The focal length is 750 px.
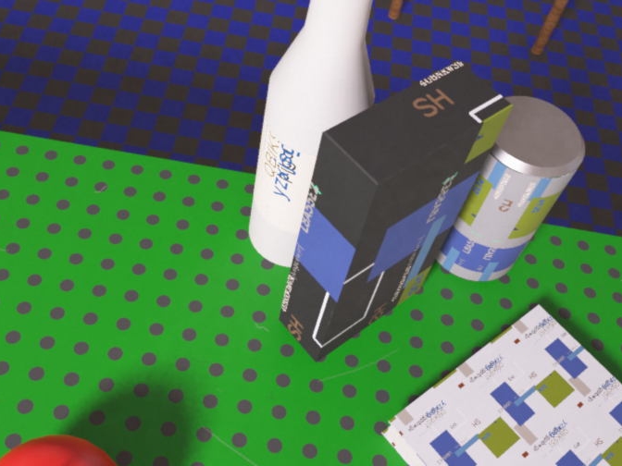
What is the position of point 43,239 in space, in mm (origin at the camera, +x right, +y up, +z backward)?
(-179, -4, -499)

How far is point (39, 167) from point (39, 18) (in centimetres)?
138.0

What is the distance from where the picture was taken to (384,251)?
40.6 cm

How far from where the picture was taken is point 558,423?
1.496ft

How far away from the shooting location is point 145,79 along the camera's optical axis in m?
1.692

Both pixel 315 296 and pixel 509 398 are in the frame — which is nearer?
pixel 315 296

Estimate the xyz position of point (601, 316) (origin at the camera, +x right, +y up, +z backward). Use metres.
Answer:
(0.202, -0.058, -0.530)

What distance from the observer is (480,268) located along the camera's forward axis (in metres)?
0.514

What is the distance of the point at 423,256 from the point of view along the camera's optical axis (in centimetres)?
46.6

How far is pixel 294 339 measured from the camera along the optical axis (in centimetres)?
48.4

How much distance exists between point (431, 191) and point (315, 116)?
0.242 feet

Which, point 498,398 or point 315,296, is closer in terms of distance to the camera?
point 315,296

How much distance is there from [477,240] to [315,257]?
0.440 ft

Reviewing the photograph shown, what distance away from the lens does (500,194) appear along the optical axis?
45.5 cm

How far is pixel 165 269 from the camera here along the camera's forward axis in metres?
0.500

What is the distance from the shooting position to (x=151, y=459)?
16.76 inches

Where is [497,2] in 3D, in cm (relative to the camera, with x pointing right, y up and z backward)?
(50.6, 62.7, -205.8)

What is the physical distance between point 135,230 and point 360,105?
7.63 inches

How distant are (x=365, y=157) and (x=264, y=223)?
16.2 cm

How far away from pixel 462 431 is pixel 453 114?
192mm
